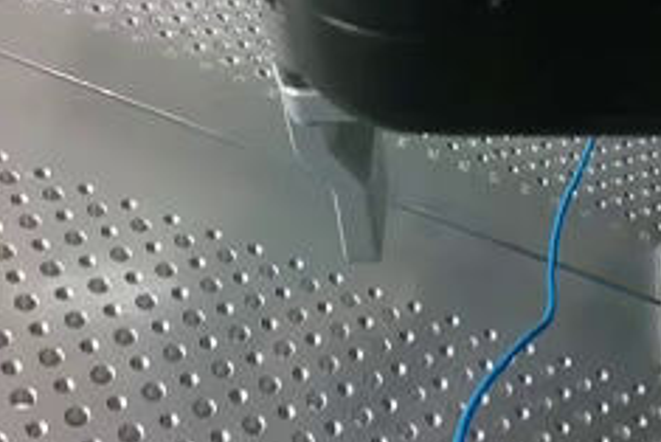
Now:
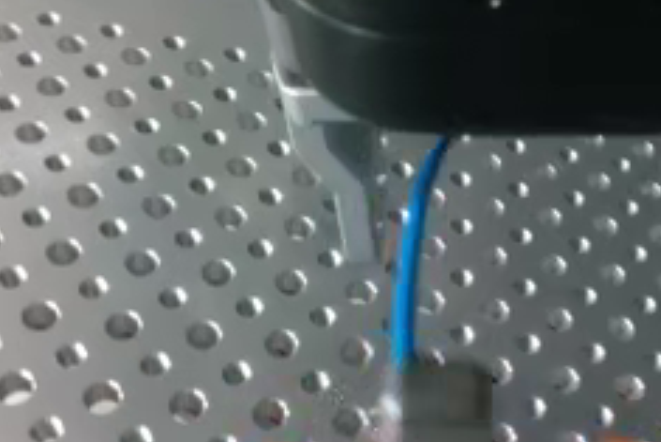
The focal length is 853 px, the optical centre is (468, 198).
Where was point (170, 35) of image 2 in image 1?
[292, 256]
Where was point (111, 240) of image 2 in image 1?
[235, 405]
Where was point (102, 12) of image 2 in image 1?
[249, 233]
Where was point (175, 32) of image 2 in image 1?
[296, 255]
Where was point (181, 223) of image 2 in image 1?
[283, 400]
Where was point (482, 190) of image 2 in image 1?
[495, 409]
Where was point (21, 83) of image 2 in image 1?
[190, 279]
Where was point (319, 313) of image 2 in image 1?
out of view
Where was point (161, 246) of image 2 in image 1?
[268, 414]
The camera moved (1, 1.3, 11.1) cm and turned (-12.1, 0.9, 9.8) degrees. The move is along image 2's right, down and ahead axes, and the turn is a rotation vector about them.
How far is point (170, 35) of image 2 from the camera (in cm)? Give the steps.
Same point in image 1: (292, 256)
Lens distortion: small
Corrected for the turn = (292, 256) rotated by (12.1, -0.9, -9.8) degrees = (274, 106)
Parallax in x = 274 - 170 = 104 px
Pixels from centre = 274 - 468 = -194 px
Depth = (focal length × move right - pixels from centre × move ahead) / parallax = (853 × 1 - (-194) × 11.1) / 104 = (853 - (-2153.4)) / 104 = 3006.4 / 104 = 28.9 cm
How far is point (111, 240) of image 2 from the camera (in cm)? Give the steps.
Same point in image 1: (235, 405)
Lens distortion: small
Corrected for the turn = (235, 405) rotated by (12.1, -0.9, -9.8) degrees = (251, 259)
Parallax in x = 251 - 111 = 140 px
Pixels from centre = 251 - 468 = -217 px
Depth = (focal length × move right - pixels from centre × move ahead) / parallax = (853 × 1 - (-217) × 11.1) / 140 = (853 - (-2408.7)) / 140 = 3261.7 / 140 = 23.3 cm
